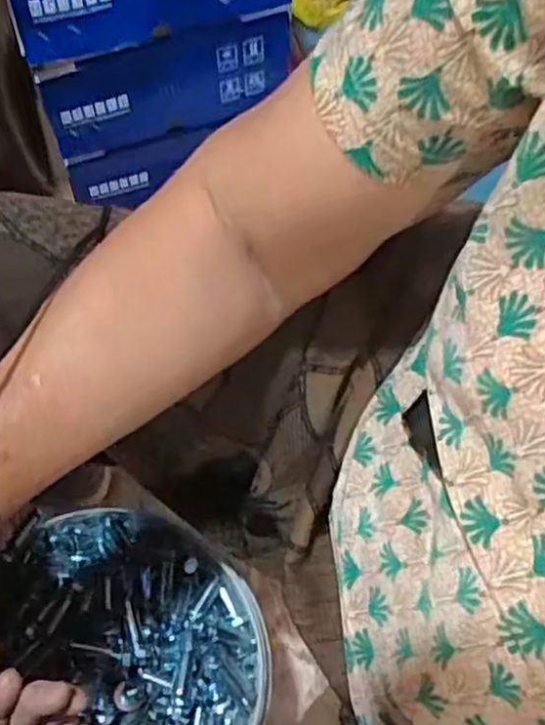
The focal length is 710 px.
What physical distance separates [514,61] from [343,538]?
246mm

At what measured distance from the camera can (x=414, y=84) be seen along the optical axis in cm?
27.2

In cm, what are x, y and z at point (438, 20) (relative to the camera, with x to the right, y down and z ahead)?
(5.1, -11.0, 25.8)

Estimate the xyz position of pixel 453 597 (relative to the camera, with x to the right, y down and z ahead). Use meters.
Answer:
(0.076, 0.105, 0.314)

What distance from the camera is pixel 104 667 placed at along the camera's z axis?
521 millimetres

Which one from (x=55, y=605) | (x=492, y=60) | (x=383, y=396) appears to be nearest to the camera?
(x=492, y=60)

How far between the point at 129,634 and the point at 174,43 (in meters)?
0.62

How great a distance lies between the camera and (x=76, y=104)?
822mm

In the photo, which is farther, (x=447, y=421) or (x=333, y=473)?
(x=333, y=473)

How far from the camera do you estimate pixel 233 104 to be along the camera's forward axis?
0.90 meters

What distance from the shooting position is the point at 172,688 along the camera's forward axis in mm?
509

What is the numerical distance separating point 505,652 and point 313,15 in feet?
3.65

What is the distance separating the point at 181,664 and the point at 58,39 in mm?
625

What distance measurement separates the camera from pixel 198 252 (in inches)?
13.42

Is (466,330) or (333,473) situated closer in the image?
(466,330)

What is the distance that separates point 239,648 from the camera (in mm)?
561

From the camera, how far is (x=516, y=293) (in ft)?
0.91

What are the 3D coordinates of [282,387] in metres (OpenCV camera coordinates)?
(0.003, 0.018, 0.433)

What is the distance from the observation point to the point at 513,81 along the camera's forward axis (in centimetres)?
25.7

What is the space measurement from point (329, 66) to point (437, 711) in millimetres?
277

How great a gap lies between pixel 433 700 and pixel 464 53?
0.26 meters

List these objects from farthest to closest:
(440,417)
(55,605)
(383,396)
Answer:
(55,605)
(383,396)
(440,417)
